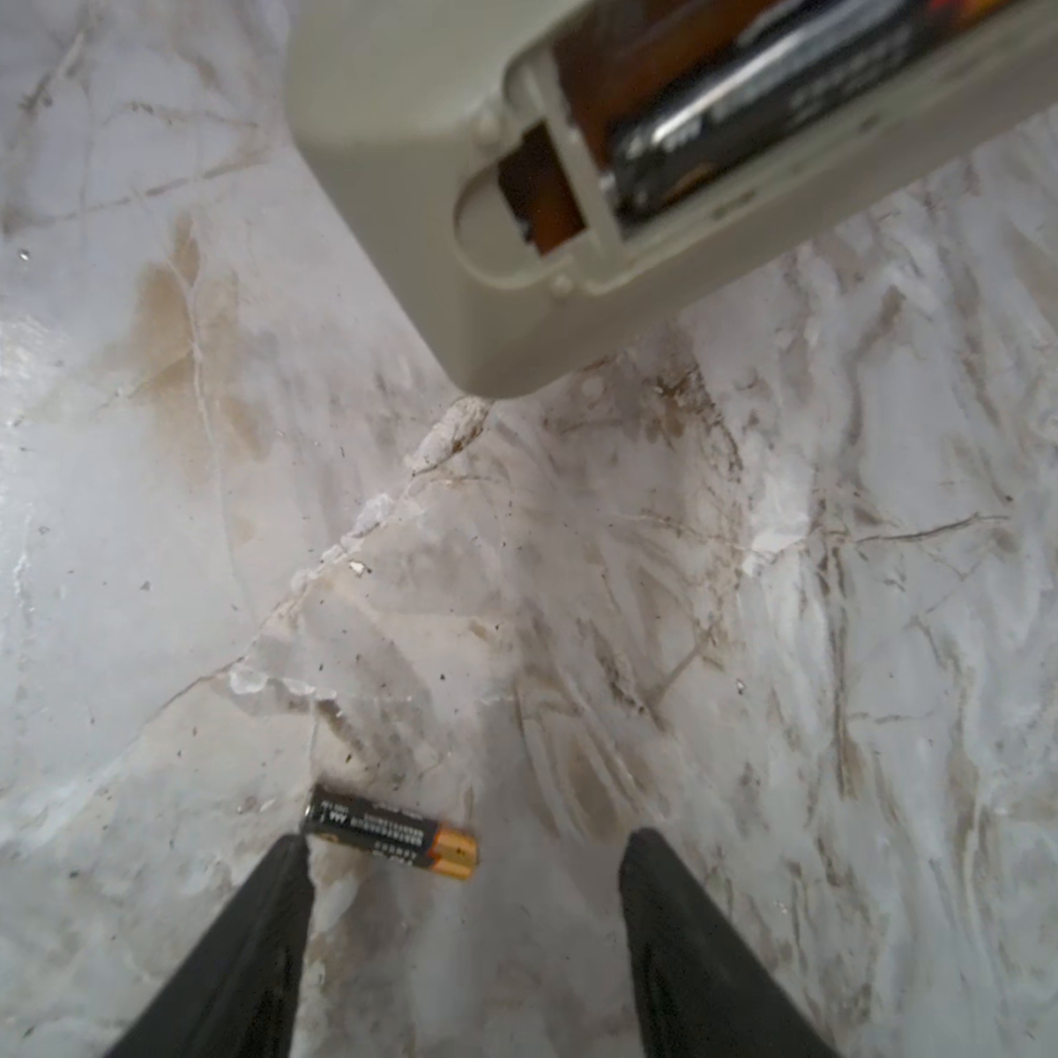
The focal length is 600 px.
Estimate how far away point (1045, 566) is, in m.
0.25
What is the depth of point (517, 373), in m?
0.08
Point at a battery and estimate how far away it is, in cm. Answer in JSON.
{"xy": [398, 835], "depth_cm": 14.0}
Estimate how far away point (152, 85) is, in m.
0.15
